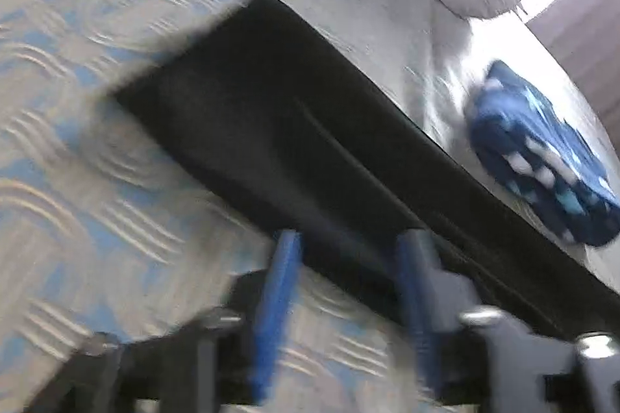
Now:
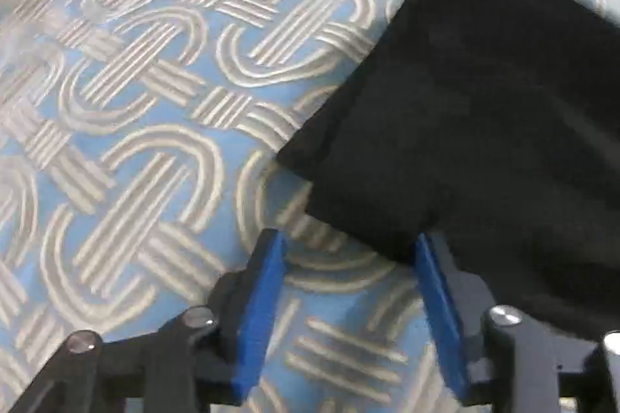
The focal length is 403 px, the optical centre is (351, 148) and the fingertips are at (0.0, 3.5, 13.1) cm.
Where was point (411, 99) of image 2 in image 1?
[215, 102]
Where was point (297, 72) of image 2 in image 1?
[133, 45]
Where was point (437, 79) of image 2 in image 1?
[234, 95]
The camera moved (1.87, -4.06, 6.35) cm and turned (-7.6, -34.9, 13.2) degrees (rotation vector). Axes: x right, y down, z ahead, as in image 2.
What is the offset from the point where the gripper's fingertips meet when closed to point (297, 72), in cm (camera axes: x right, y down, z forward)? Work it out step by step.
Same point in image 1: (133, 45)
Lens distortion: too large to triangulate
Estimated depth ≈ 16.8 cm
Right of the camera = (x − centre x) × depth / focal length = (297 − 351) × 16.8 / 403 = -2.3 cm
Down from the camera = (y − centre y) × depth / focal length = (72 − 148) × 16.8 / 403 = -3.2 cm
Offset = (right, down, depth) − fingertips = (-2.3, -3.2, 16.8) − (0.0, 3.5, 13.1) = (-2.3, -6.7, 3.7) cm
Is that point where the fingertips would close? no
